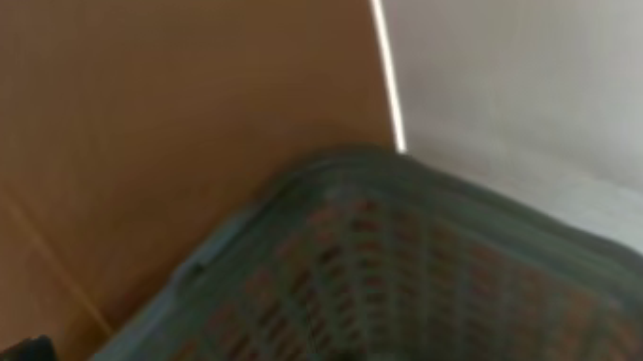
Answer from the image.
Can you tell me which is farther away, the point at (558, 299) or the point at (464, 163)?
point at (464, 163)
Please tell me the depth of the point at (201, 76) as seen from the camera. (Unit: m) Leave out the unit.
0.545
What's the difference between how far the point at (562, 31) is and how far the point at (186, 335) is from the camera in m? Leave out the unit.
0.119
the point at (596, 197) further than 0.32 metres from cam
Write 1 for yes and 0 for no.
1
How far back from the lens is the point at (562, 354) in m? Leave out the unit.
0.446
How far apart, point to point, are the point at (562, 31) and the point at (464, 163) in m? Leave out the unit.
0.254
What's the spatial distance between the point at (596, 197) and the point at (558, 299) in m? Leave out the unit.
0.280
